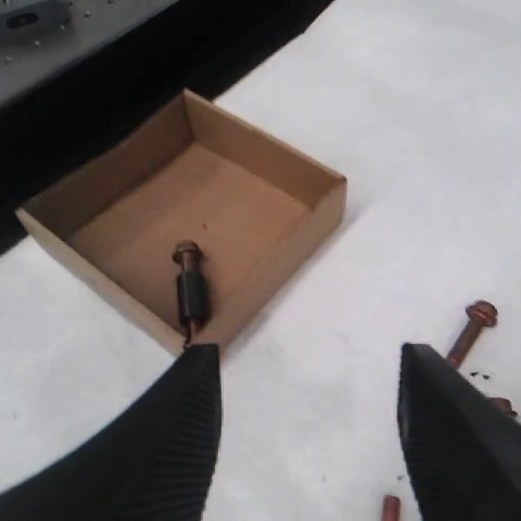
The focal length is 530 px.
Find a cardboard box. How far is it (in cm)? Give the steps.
Location: (199, 176)
Edges: (120, 144), (277, 289)
Apparent span = sqrt((277 - 120)^2 + (289 - 144)^2) = 214 px
Actual span ≈ 15.1 cm
Distance = focal length * actual span / apparent span = 530 * 15.1 / 214 = 37.4 cm
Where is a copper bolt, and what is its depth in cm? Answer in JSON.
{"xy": [481, 314], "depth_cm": 33.1}
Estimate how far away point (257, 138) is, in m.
0.375
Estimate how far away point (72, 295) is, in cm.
35.6
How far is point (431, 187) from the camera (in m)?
0.403
